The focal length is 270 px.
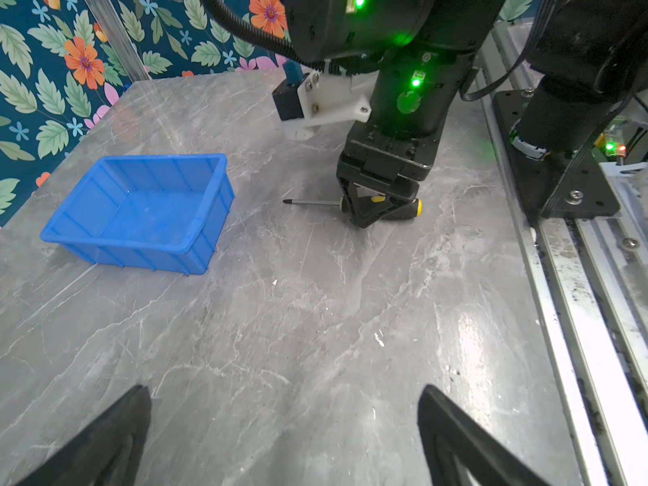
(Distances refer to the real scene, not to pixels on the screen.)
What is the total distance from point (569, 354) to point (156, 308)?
1.247 ft

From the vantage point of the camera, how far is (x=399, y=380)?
232 millimetres

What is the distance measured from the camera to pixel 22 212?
395mm

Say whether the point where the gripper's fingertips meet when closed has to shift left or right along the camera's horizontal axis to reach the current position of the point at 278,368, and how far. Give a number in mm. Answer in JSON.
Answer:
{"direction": "left", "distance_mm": 30}

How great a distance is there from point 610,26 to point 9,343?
0.624 m

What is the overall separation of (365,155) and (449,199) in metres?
0.161

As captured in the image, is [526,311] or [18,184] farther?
[18,184]

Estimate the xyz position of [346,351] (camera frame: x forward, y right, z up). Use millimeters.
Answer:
(247, 18, -90)

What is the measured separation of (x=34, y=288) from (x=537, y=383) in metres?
0.552

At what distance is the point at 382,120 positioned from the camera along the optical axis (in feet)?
0.679

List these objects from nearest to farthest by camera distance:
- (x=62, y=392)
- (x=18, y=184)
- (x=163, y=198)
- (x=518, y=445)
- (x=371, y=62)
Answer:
1. (x=371, y=62)
2. (x=518, y=445)
3. (x=62, y=392)
4. (x=163, y=198)
5. (x=18, y=184)

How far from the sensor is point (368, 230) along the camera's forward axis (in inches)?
12.55

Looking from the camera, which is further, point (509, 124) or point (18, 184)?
point (18, 184)

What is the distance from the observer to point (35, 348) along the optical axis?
268 millimetres

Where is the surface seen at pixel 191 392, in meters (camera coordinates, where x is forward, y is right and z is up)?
(0.235, -0.122, -0.128)

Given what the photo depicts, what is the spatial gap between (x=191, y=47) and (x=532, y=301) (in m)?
0.751

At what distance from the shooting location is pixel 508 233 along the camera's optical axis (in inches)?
11.87

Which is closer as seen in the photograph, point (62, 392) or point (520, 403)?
point (520, 403)

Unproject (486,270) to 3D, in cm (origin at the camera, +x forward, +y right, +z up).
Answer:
(28.1, 15.3, -2.4)

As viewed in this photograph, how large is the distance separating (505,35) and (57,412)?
0.800m

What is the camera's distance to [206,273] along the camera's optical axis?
1.000 feet

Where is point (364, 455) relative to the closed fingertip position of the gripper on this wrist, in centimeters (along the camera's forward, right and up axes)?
(11.2, 4.2, -9.5)

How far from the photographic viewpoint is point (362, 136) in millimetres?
216

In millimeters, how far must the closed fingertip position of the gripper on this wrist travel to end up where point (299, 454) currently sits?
152

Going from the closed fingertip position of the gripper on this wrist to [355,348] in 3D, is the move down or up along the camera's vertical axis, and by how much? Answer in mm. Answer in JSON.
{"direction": "down", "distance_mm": 38}

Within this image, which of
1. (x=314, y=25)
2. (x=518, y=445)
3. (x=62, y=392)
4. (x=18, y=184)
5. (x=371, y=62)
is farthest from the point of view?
(x=18, y=184)

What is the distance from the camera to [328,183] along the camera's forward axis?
368 mm
